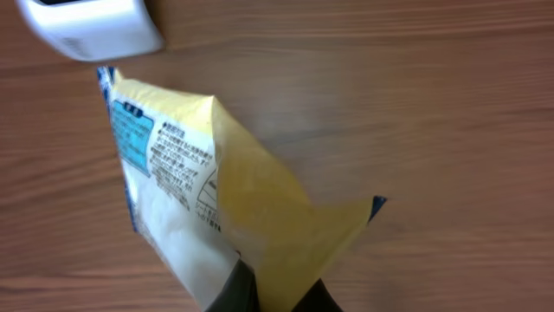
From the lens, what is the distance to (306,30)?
0.941 feet

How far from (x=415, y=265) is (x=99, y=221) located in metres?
0.323

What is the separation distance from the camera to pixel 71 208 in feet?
0.919

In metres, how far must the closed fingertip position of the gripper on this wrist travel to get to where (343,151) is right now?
0.206

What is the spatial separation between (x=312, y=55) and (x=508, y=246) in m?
0.280

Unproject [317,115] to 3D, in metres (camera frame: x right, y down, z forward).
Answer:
(0.043, -0.039, 0.285)

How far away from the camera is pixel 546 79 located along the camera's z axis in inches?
11.37

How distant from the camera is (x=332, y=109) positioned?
28.5cm

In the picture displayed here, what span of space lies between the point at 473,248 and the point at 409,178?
0.098 metres

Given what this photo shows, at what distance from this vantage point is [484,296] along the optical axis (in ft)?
0.931

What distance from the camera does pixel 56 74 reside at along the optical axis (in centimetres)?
28.3

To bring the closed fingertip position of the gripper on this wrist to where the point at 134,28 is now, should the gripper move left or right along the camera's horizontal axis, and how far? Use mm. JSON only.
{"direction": "left", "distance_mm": 121}

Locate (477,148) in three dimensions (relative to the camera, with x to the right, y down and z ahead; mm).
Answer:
(209, -6, 286)

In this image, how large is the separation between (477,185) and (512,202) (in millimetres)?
41

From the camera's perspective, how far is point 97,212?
280mm

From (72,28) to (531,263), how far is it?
19.05 inches

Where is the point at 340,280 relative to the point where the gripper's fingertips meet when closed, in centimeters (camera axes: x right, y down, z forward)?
(6.7, 9.2, 18.8)

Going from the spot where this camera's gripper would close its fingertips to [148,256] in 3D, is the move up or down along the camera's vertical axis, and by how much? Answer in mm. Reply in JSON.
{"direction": "down", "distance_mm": 68}

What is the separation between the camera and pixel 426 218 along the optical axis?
0.284m

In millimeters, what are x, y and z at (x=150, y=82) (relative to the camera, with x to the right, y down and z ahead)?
(-126, -73, 284)

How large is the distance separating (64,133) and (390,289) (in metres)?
0.367

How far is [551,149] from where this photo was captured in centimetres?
28.7
